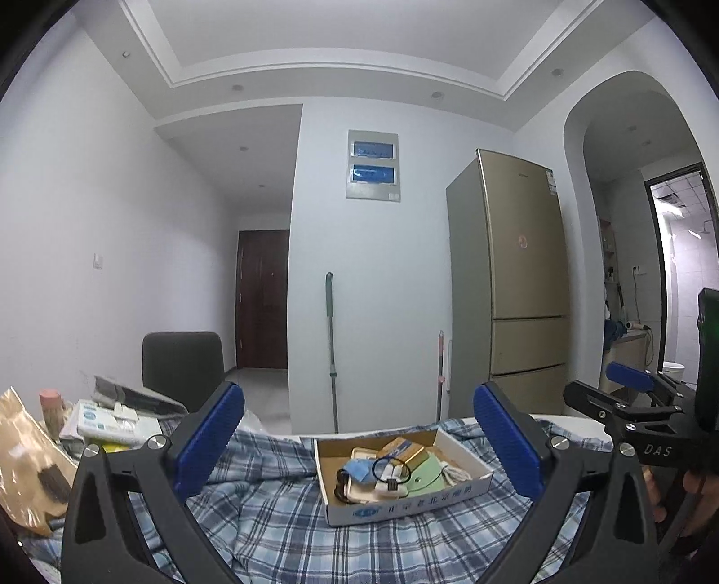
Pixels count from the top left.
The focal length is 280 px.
Input: From the camera's point of view, is the point at 298,164 more than 3 metres away? (Y/N)
Output: N.
Input: Tell me how far into the scene the point at 191,139 sits, measured from the camera. Measure in m.
Output: 1.76 metres.
Input: Which is closer to the camera if you compare the point at 197,238 and the point at 375,136?
Output: The point at 375,136.
